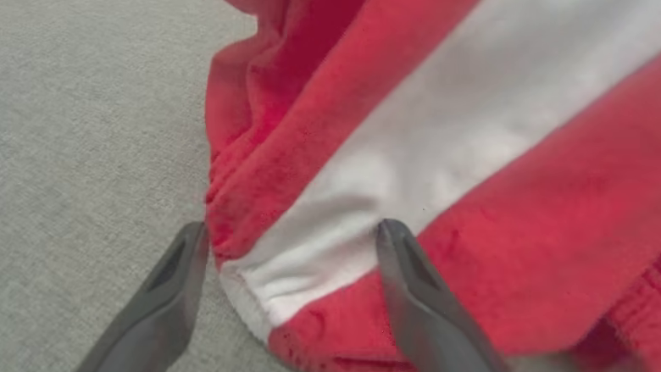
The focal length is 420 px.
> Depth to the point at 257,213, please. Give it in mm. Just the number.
94
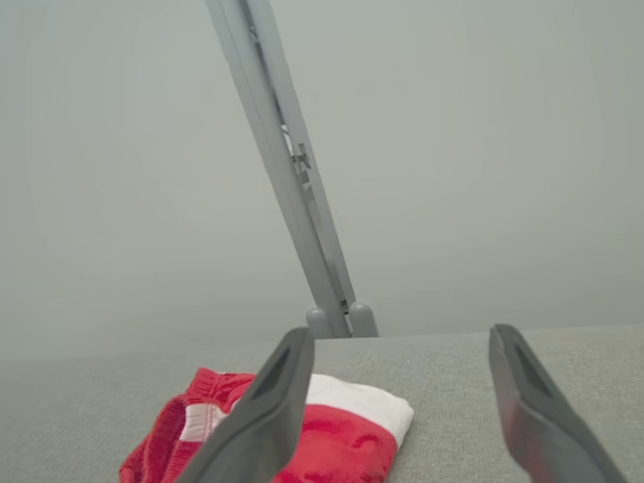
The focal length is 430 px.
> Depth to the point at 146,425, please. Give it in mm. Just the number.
361
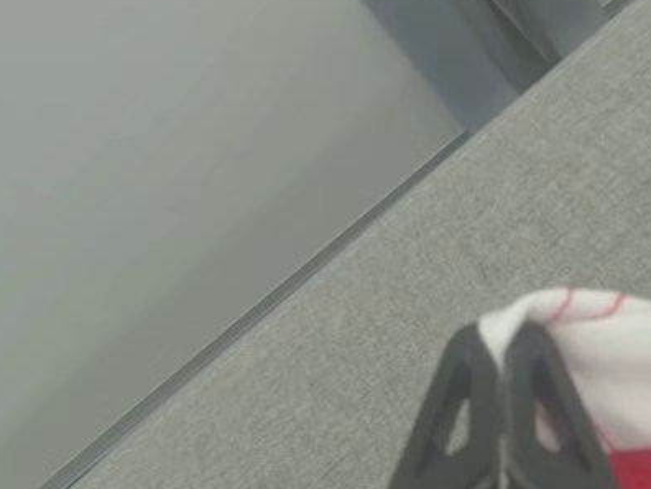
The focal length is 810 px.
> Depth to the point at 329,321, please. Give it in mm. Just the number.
191
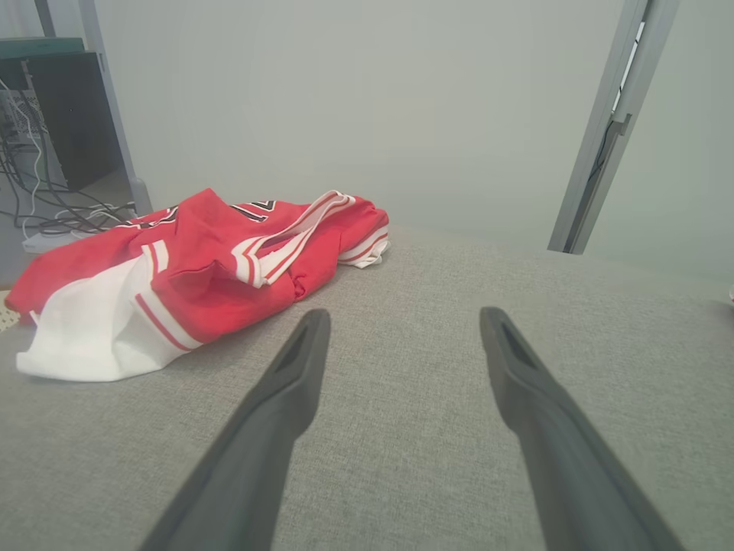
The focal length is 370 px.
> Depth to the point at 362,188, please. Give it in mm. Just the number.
763
